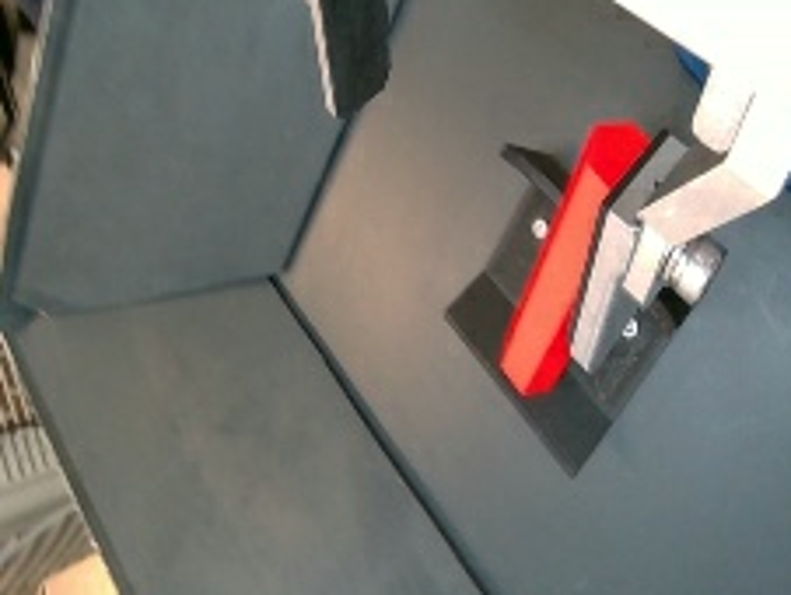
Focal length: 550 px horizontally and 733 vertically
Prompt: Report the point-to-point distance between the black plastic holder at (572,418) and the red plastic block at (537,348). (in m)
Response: I'd say 0.059 meters.

